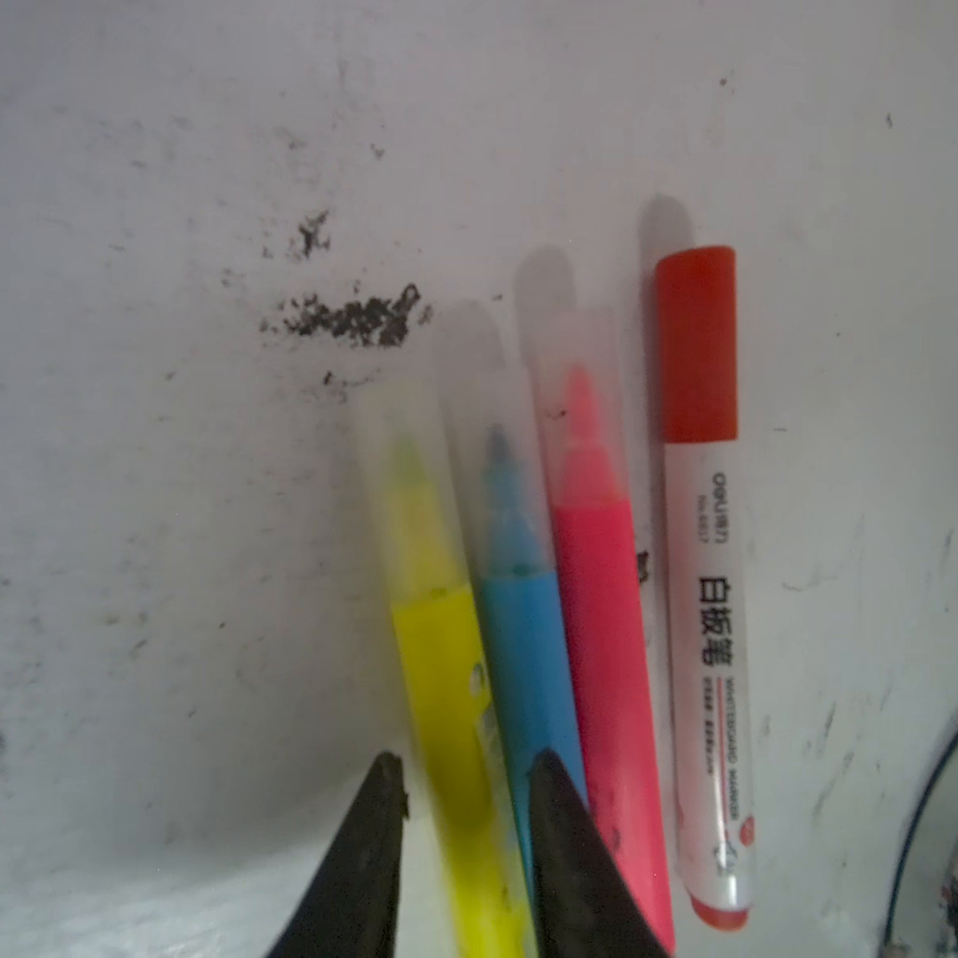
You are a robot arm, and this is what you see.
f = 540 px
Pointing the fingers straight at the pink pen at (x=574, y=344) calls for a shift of two centimetres to the right and six centimetres up.
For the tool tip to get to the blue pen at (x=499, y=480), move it one centimetre to the right, four centimetres up and three centimetres forward.
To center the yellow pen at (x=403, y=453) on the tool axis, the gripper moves one centimetre to the left and four centimetres up.
